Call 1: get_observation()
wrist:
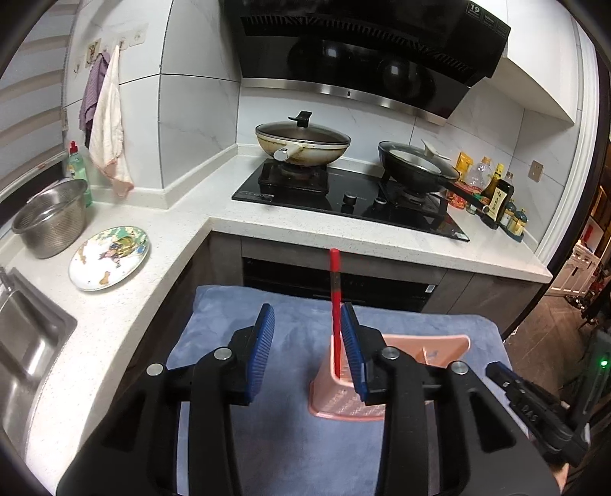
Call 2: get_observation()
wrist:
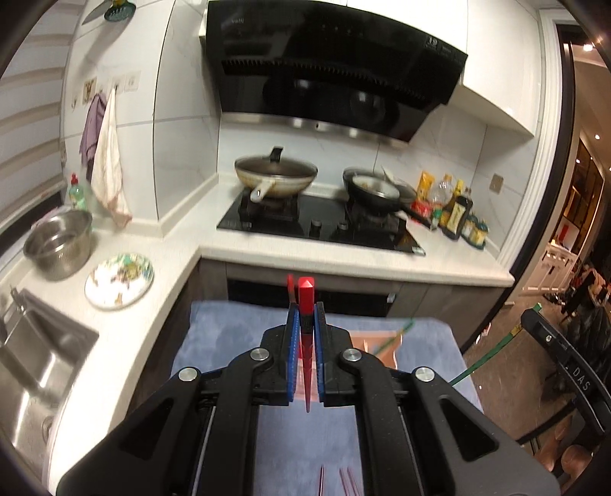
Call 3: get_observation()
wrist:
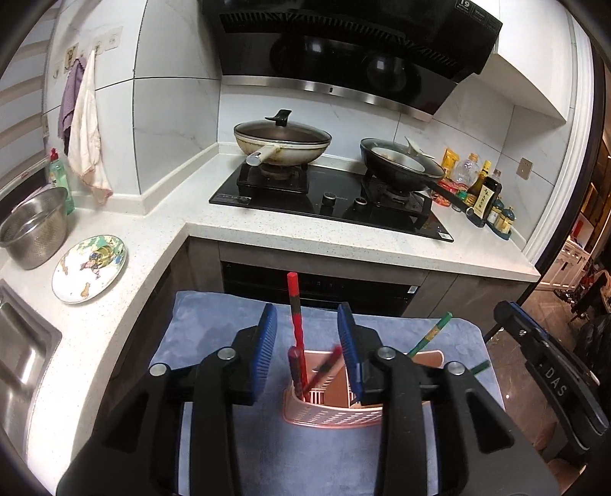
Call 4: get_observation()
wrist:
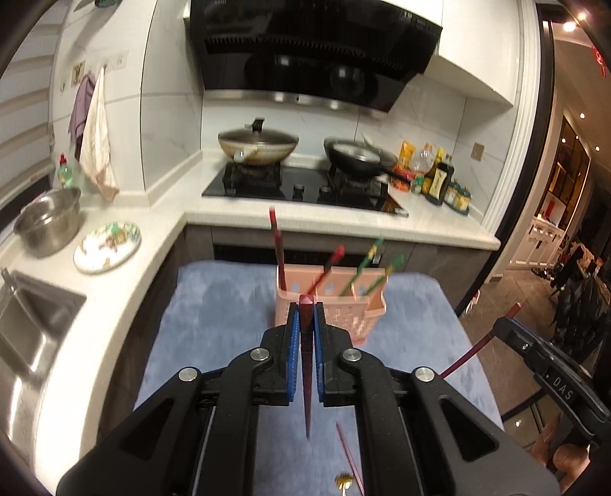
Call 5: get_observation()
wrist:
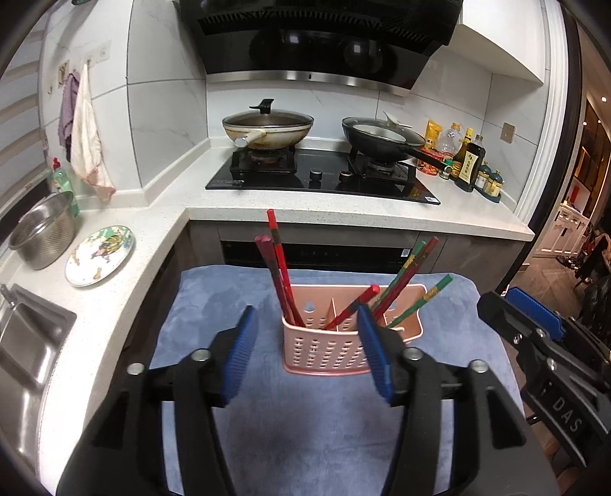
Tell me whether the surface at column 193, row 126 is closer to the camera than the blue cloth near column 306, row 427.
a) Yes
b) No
b)

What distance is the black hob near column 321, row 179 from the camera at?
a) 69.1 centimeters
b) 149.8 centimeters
a)

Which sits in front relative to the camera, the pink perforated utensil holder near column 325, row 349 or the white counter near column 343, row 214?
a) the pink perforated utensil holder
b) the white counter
a)

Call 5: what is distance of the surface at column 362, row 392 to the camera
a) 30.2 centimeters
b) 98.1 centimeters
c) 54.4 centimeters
a)

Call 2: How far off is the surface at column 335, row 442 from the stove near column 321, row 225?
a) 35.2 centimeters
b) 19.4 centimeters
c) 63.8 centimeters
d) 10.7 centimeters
c)

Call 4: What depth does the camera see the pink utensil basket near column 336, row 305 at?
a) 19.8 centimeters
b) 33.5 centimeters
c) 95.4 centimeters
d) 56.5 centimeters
b)

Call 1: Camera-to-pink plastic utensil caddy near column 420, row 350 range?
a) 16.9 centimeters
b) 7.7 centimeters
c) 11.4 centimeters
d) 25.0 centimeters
d)

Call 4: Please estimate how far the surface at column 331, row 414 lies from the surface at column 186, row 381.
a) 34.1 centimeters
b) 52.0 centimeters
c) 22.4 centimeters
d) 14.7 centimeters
a)

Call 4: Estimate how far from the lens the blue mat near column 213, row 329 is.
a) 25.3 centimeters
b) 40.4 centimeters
b)

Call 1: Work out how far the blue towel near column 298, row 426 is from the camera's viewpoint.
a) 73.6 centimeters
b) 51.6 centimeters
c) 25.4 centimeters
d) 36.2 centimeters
c)

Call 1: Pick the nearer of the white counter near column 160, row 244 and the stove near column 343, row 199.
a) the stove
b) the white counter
b)

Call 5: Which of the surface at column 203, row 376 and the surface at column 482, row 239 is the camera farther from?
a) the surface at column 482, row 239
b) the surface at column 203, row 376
a)

